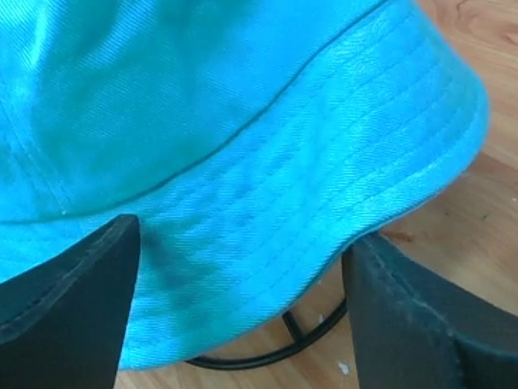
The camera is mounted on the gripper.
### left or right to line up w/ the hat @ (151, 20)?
Left

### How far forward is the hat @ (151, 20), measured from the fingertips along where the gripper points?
Roughly 3.7 cm

